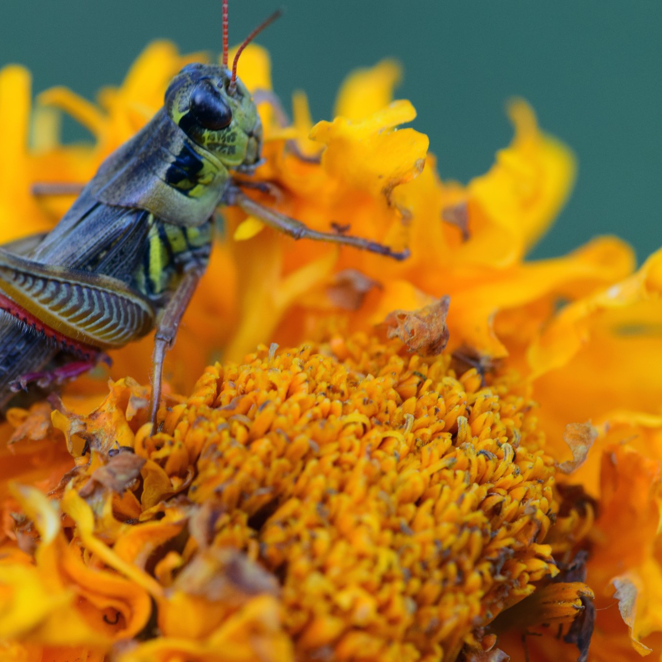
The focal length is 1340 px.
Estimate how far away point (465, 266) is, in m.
0.076
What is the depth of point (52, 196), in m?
0.084
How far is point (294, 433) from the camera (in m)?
0.065
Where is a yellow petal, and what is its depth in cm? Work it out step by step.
Position in the image: (532, 289)
Edges: (450, 327), (627, 247)
Size in pixels = √((627 - 450)² + (327 - 247)²) = 194 px
Real size ≈ 1.1 cm
Depth = focal length · real size / size in pixels = 1340 · 1.1 / 194 = 7.6 cm
